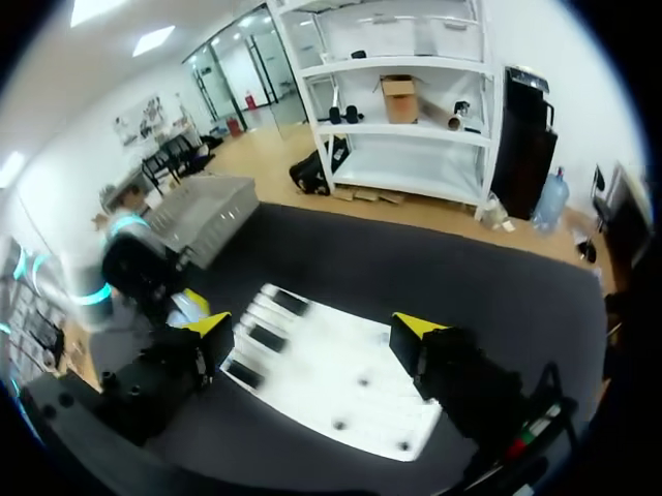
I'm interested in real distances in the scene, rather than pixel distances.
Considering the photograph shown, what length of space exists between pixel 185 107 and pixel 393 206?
4.184m

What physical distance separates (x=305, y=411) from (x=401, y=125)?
1.309 metres

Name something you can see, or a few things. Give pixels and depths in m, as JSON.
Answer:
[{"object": "board", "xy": [342, 381], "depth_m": 0.219}]

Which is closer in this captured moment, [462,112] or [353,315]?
[353,315]

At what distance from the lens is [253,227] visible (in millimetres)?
459

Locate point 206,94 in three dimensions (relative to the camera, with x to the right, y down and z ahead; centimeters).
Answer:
(-210.3, -275.8, 302.2)

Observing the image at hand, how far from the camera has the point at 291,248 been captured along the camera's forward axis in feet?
1.283

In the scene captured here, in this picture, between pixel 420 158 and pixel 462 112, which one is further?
pixel 420 158

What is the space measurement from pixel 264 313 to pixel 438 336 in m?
0.278

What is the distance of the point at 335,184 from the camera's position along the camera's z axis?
1.710 metres

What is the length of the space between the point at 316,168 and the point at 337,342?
1.606 metres

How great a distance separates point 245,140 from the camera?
3.405 m

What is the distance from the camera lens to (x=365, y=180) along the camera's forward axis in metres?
1.504

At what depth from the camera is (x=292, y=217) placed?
45.0cm

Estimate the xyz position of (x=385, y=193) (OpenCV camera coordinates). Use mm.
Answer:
(483, -344, 1510)

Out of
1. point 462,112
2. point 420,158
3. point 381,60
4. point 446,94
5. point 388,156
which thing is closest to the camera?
point 381,60

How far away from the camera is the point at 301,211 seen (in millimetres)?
457

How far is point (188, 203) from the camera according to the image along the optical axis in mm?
621
